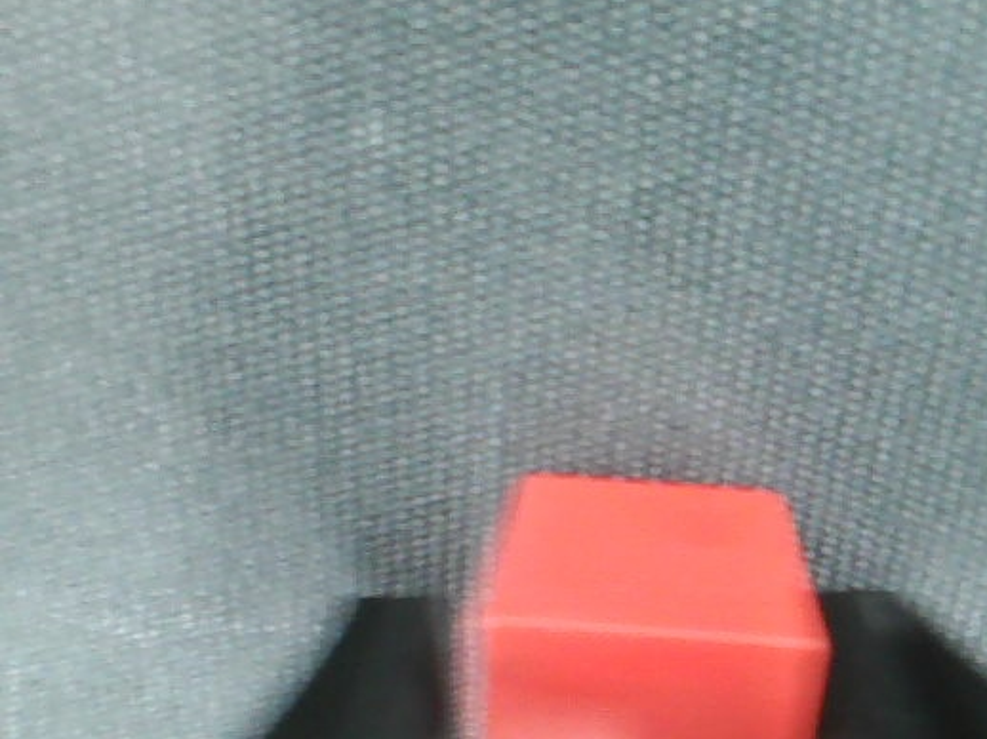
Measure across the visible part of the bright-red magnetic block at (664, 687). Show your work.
Actual size ≈ 3.3 cm
Opposite edges: (479, 674), (819, 698)
Size in the image = √((819 - 479)² + (698 - 674)²) = 341 px
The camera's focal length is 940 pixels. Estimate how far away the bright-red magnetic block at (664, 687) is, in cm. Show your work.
Distance = focal length · actual size / size in the image = 940 · 3.3 / 341 = 9.1 cm
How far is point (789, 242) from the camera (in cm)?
10.3
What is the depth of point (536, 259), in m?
0.106
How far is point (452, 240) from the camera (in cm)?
10.6
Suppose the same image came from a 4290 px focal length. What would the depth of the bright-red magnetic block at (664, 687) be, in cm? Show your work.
Distance = focal length · actual size / size in the image = 4290 · 3.3 / 341 = 41.5 cm
